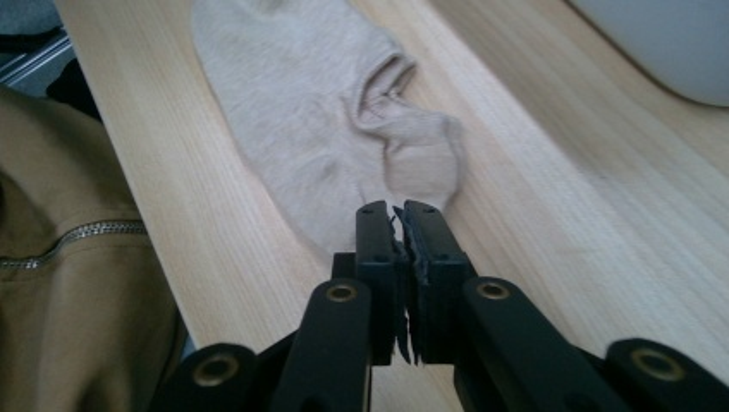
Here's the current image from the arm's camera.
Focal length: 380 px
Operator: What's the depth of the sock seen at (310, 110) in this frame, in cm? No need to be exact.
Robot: 17 cm.
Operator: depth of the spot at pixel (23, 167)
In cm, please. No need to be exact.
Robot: 21 cm.
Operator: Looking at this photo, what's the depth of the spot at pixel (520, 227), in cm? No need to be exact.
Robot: 15 cm.
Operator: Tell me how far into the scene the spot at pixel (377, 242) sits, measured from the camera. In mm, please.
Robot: 76 mm.
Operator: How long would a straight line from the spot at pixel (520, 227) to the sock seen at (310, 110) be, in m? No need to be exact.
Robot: 0.10 m.
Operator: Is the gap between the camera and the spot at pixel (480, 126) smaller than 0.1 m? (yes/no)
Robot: No.
